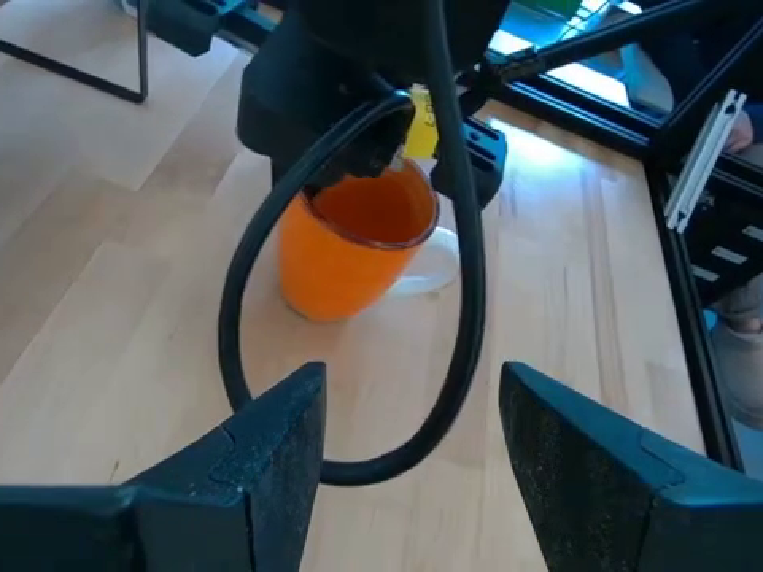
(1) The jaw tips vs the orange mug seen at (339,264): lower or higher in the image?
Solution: In the image, the jaw tips appear lower than the orange mug seen at (339,264).
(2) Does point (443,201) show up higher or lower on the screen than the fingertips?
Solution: Point (443,201) is higher in the image.
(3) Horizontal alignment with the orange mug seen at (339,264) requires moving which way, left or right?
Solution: Confirmed: left.
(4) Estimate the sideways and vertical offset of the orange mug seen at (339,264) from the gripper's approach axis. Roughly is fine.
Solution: Shift 2 cm to the left and 3 cm down.
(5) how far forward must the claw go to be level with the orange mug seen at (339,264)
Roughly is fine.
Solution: That'd be 18 cm.
